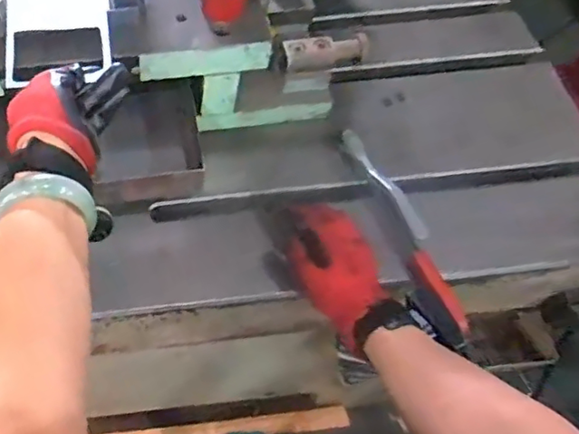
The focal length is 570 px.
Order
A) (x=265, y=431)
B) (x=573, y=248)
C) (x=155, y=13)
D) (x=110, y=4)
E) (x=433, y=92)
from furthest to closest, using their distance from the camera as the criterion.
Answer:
(x=265, y=431) > (x=433, y=92) > (x=573, y=248) > (x=155, y=13) > (x=110, y=4)

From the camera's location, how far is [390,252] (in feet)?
2.24

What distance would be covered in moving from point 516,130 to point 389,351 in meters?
0.46

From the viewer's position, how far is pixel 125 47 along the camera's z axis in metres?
0.57

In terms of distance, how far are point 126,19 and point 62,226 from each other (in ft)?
0.95

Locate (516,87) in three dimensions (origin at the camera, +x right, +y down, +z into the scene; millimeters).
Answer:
(284, -171, 861)

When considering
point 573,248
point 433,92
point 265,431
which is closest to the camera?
point 573,248

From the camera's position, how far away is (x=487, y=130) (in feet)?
2.82

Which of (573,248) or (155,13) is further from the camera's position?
(573,248)

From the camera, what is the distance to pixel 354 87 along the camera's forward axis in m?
0.75

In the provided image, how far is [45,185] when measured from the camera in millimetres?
374

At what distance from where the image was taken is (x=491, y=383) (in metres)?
0.49

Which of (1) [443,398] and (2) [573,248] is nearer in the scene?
(1) [443,398]

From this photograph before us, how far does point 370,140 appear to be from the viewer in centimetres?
77.2

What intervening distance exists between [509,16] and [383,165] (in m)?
0.32

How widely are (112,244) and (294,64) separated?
300mm

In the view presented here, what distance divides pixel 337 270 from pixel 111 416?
0.82 m

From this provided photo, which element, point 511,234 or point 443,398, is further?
point 511,234

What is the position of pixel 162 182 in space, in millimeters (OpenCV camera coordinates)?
(-125, -34, 555)

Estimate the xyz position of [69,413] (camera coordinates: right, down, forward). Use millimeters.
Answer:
(-117, 106, 289)

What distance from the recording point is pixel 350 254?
609 mm

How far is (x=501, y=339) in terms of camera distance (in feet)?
3.08

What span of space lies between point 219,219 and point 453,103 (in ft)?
1.22
